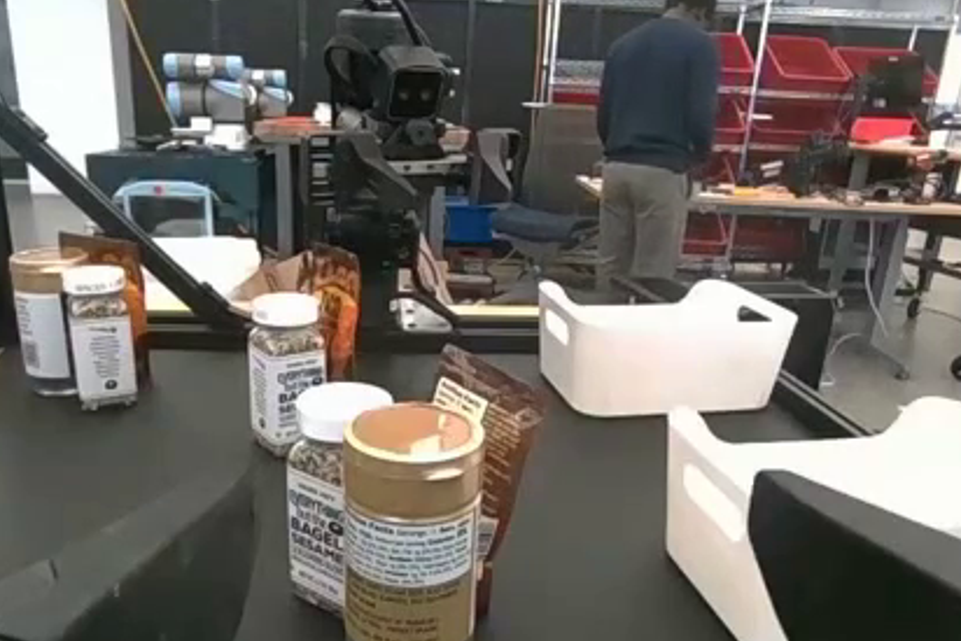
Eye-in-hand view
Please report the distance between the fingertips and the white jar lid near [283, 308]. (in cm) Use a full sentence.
The white jar lid near [283, 308] is located 41.9 cm from the end effector's fingertips.

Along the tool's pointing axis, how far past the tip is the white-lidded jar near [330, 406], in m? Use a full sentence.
Measured along the approach axis, the fingertips are short of the white-lidded jar near [330, 406] by 0.223 m.

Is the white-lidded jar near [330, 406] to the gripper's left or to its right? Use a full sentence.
Relative to the end effector, the white-lidded jar near [330, 406] falls on the left.

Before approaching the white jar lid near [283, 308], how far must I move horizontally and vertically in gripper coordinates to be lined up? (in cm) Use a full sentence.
In the gripper's frame, pointing the fingers straight at the white jar lid near [283, 308] calls for a shift of 11.6 cm to the left and 8.5 cm down.

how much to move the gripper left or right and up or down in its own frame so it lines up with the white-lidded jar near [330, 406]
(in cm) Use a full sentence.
Aligning the claw with the white-lidded jar near [330, 406] in the gripper frame takes 6.1 cm to the left and 8.3 cm down.

